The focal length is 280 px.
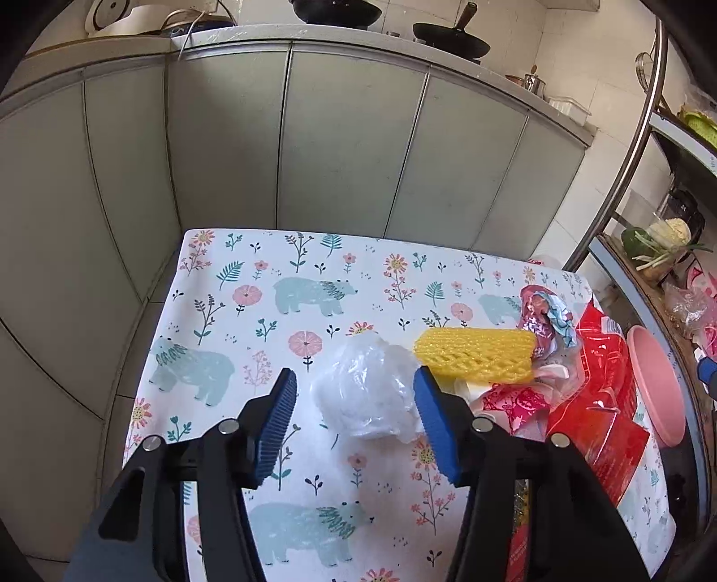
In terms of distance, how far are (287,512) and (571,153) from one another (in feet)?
4.275

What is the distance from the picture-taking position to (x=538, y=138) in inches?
27.75

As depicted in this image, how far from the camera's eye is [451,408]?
0.086 meters

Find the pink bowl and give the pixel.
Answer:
(656, 384)

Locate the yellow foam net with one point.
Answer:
(474, 357)

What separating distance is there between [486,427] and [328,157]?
0.855 m

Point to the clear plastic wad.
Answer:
(364, 395)

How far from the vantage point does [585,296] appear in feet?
0.964

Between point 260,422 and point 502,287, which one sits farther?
point 502,287

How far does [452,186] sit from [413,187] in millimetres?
148

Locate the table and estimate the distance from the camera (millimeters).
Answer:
[250, 312], 190 millimeters

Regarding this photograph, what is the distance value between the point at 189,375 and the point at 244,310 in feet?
0.209

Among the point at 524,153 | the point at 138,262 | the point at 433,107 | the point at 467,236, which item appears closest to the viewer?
the point at 138,262

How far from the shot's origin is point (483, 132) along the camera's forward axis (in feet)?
2.334

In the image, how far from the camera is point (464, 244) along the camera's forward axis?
1.087 meters

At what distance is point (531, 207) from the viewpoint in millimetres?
936

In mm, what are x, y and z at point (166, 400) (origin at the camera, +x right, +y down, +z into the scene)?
(-114, 58, 130)

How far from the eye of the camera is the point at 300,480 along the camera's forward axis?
12.4 centimetres

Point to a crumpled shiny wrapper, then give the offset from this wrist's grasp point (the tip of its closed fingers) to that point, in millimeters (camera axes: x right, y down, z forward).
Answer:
(544, 321), offset (158, -21, 62)

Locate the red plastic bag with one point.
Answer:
(601, 403)

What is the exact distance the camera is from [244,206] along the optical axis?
33.45 inches

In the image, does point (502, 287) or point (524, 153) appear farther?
point (524, 153)

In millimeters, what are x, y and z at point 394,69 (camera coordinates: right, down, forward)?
(106, -660, 560)
